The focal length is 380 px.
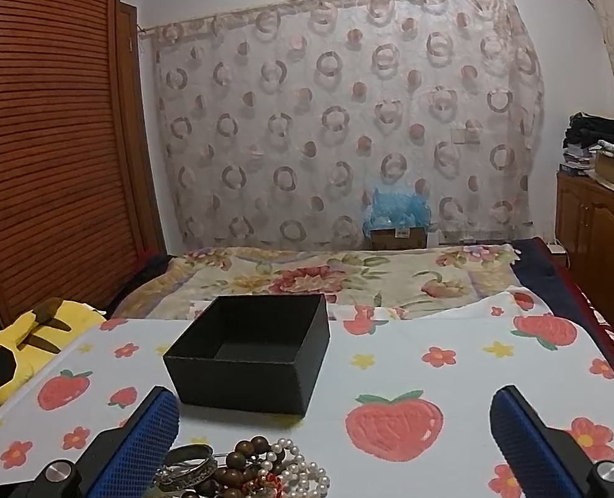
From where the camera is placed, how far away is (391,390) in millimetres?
322

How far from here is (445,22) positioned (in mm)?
1772

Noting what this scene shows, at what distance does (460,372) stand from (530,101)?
207.7cm

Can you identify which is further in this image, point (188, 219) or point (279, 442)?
point (188, 219)

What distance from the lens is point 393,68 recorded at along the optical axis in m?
1.94

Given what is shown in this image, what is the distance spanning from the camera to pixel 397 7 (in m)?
1.80

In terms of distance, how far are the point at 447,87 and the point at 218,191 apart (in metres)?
1.50

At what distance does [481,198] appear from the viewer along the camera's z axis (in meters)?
2.02

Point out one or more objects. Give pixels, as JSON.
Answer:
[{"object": "matte black box", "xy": [248, 356]}]

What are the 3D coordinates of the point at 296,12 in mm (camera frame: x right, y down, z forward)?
(-87, -1398, 1922)

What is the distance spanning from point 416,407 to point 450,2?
7.299 ft

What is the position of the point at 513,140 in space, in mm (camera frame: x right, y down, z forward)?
(1148, -643, 1871)

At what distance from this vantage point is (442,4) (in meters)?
1.74

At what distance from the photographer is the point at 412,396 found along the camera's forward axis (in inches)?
12.13

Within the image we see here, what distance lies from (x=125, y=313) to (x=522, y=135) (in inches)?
83.35

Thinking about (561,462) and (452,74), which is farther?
(452,74)

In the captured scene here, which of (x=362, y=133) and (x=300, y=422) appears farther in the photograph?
(x=362, y=133)

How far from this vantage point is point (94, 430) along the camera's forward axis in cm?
30.4
